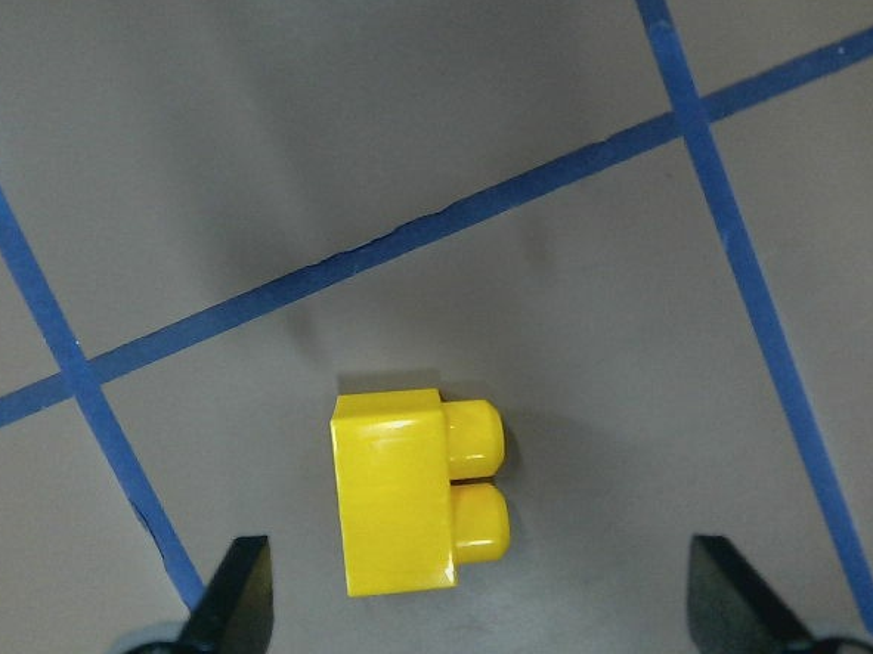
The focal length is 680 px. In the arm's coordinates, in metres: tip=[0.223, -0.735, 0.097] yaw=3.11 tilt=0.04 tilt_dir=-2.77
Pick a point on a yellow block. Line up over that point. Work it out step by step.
Yellow block: at (399, 493)
Going straight down, the gripper lands at: (463, 457)
Gap right in the picture ~ -0.022 m
Gap up in the picture ~ -0.011 m
Picture right, in the arm's axes = (cos(yaw), sin(yaw)) = (cos(3.11), sin(3.11)) = (-1.000, 0.032)
Picture up, in the arm's axes = (-sin(yaw), cos(yaw)) = (-0.032, -1.000)
Move = gap right * picture right + gap up * picture up = -0.022 * (-1.000, 0.032) + (-0.011) * (-0.032, -1.000) = (0.022, 0.010) m
New position = tip + move = (0.223, -0.735) + (0.022, 0.010) = (0.245, -0.725) m
Distance to move = sqrt(0.022**2 + 0.010**2) = 0.024 m
Already lined up (within 0.02 m)? 0.024 >= 0.02, so no
